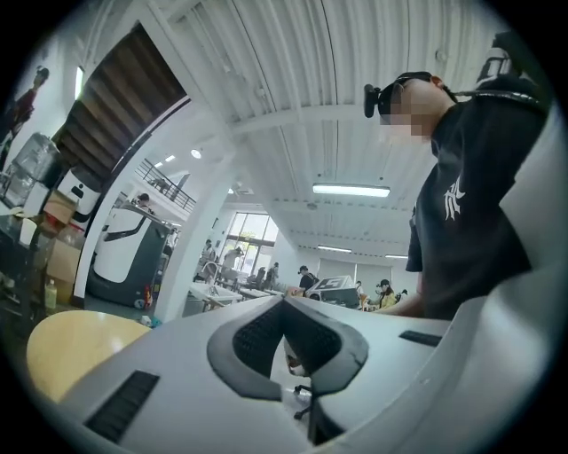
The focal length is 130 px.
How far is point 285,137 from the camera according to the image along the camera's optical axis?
1703 millimetres

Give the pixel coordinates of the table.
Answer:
(71, 341)

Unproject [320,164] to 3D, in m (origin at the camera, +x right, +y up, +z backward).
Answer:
(0.583, 0.997, -1.987)

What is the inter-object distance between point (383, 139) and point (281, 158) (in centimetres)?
151.2

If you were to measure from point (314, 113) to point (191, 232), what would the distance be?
1.836 m

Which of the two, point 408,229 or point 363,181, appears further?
point 408,229

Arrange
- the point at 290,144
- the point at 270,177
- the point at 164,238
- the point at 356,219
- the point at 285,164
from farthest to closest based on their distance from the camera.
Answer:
1. the point at 356,219
2. the point at 270,177
3. the point at 285,164
4. the point at 290,144
5. the point at 164,238

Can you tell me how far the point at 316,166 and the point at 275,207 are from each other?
147.1 centimetres

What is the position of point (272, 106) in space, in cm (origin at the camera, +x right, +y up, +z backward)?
(-14.7, 146.8, -131.3)

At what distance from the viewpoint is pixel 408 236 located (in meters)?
3.120

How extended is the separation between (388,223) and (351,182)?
1.795 metres

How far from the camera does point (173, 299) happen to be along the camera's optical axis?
1.026m

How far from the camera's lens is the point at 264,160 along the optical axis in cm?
218.6

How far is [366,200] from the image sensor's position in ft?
8.015

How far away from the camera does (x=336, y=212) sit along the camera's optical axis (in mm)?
2962

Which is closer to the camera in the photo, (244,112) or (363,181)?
(244,112)

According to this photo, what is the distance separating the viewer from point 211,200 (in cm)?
145.4

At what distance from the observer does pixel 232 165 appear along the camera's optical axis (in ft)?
5.602
